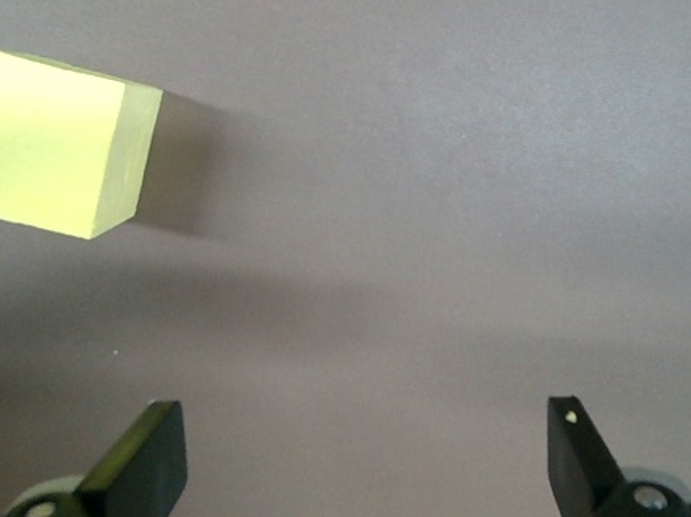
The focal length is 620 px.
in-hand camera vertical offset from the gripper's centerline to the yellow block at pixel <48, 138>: 3 inches up
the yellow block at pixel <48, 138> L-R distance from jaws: 5 inches left
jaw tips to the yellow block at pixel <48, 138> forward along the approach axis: 3 inches
